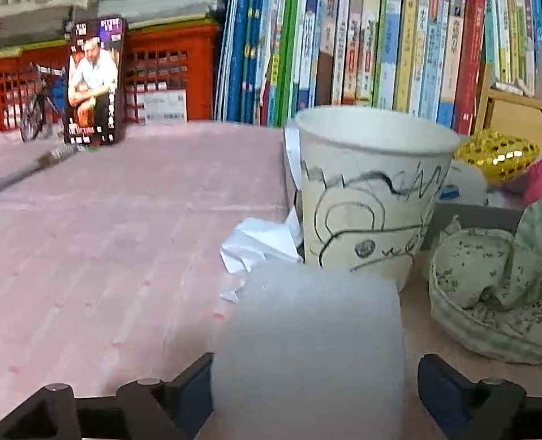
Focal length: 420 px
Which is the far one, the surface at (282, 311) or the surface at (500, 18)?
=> The surface at (500, 18)
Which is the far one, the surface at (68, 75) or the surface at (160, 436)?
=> The surface at (68, 75)
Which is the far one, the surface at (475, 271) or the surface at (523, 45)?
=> The surface at (523, 45)
